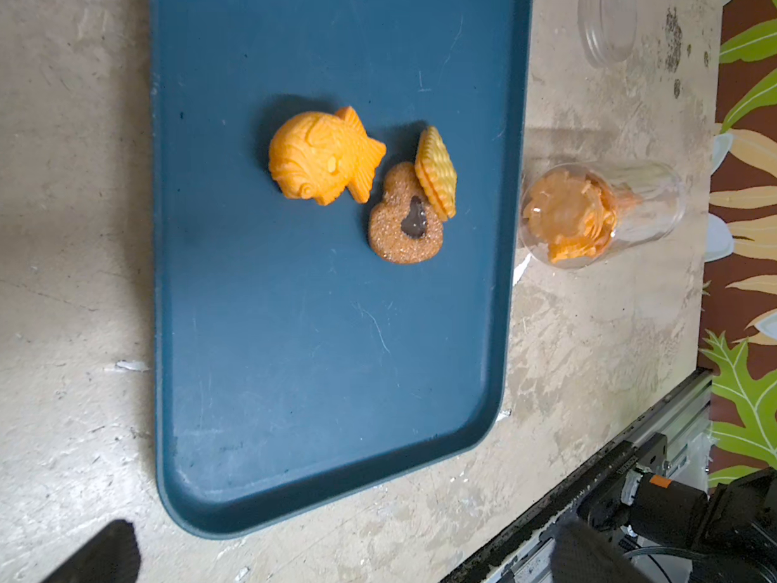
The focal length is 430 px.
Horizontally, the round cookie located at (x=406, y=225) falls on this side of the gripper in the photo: right
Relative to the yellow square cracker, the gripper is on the left.
